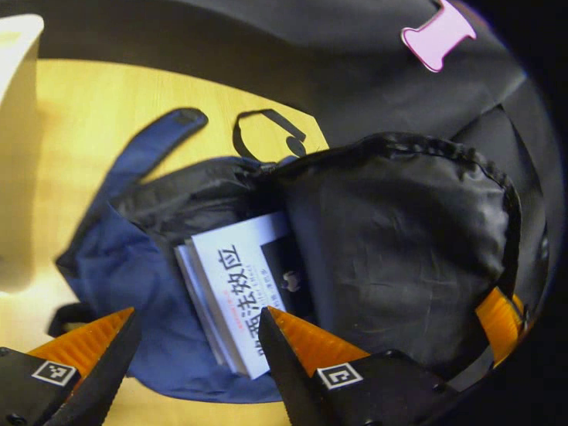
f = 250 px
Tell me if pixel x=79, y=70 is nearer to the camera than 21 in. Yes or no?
Yes.

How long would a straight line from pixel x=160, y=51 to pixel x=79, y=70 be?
5.9 in.

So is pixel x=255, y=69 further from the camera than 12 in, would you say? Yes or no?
Yes.

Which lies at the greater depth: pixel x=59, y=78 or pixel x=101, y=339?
Pixel x=59, y=78.

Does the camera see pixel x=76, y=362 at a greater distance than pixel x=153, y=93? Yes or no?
No.

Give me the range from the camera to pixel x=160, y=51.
11.9 in.

